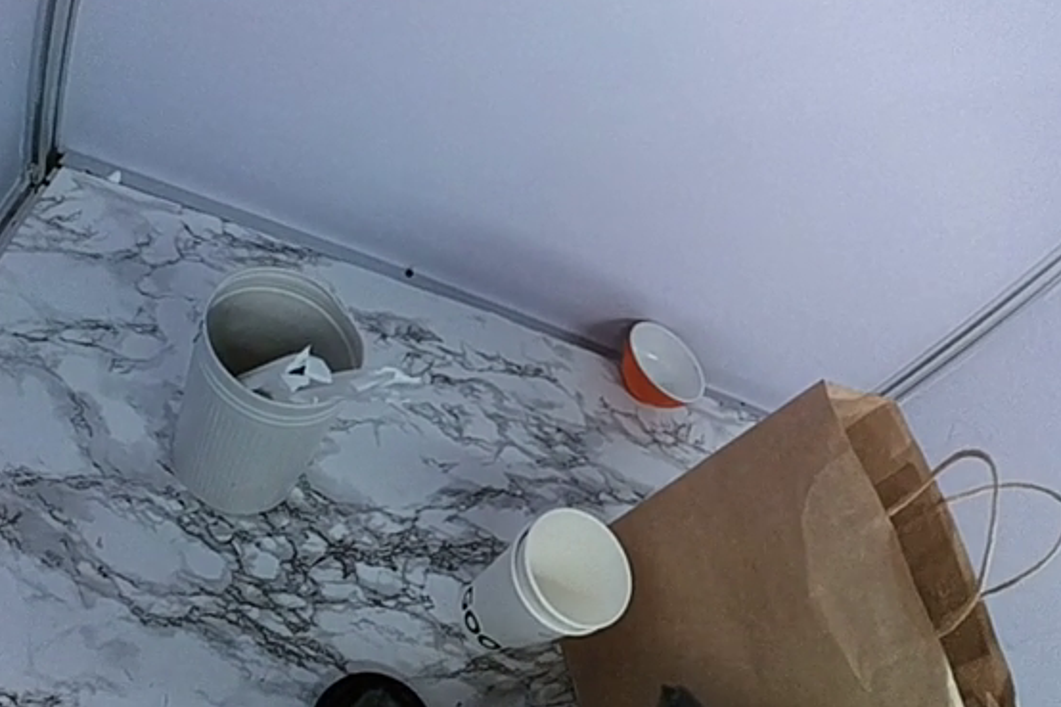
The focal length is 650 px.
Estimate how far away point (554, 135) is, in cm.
59.9
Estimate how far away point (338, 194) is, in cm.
63.2
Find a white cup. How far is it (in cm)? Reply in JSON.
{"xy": [562, 581], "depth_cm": 42.0}
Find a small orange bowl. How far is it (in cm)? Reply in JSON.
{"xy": [665, 378], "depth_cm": 80.2}
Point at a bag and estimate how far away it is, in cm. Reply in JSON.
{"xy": [791, 604], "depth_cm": 35.8}
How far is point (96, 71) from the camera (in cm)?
48.2
